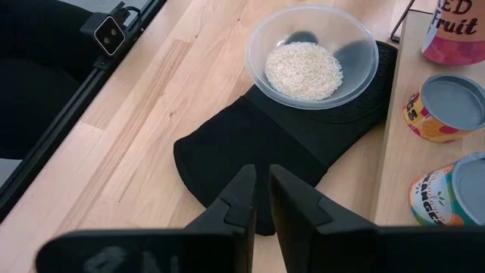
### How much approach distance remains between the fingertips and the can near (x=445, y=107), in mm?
141

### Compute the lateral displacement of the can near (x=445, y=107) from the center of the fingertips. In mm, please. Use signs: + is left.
-192

